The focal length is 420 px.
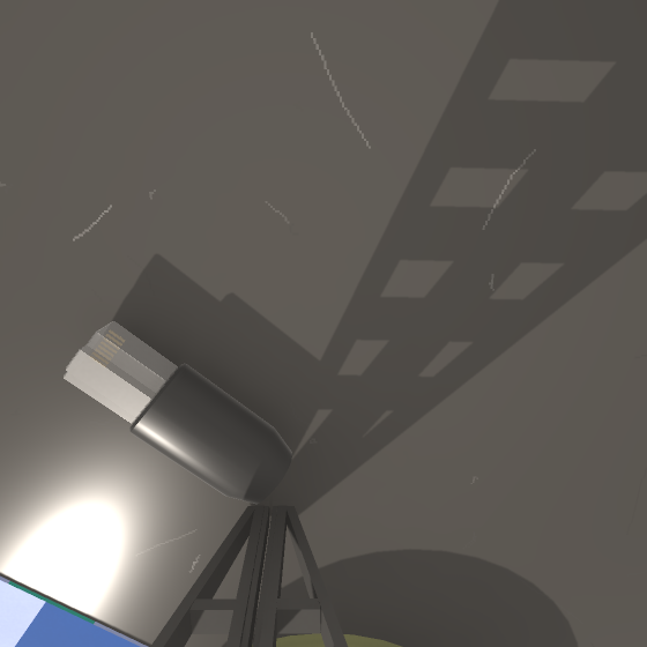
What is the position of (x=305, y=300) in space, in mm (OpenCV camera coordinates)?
(-4, -4, 83)

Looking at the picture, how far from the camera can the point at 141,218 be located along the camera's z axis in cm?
7.9

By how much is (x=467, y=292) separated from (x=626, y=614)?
9.8 cm

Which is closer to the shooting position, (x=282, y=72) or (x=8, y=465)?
(x=282, y=72)

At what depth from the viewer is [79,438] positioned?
9.2 cm

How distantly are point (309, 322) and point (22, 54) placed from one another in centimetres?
6.7

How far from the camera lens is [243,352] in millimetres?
87

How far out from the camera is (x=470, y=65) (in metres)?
0.071

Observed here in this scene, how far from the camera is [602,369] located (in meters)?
0.088

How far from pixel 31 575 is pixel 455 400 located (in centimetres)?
11.0

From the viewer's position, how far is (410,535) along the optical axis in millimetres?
101

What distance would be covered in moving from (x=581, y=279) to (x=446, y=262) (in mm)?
27

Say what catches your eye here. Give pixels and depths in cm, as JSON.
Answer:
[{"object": "plug", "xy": [181, 415], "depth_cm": 7.6}]

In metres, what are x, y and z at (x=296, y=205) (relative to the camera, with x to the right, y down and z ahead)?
(-0.005, -0.022, 0.078)

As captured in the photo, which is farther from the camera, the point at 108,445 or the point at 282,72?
the point at 108,445

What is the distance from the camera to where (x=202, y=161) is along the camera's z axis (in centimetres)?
7.6

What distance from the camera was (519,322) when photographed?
0.085 metres
